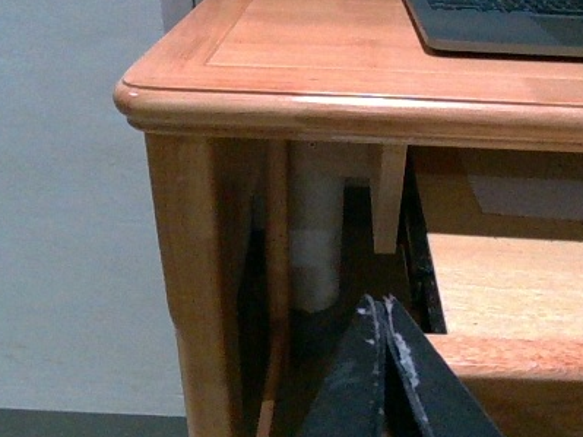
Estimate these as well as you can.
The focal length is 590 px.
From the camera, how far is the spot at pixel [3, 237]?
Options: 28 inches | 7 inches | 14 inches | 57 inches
28 inches
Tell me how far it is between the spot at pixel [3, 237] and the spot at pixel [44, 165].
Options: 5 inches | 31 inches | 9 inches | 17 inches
5 inches
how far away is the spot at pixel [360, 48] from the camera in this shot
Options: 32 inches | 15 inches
15 inches
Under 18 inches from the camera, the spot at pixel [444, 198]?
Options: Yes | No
Yes
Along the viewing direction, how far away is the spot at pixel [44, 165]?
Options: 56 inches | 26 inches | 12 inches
26 inches
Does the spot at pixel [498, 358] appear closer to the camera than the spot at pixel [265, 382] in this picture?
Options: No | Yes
Yes
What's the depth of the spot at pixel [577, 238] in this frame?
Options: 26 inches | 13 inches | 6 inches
13 inches
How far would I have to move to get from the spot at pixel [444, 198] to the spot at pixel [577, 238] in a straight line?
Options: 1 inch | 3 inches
3 inches
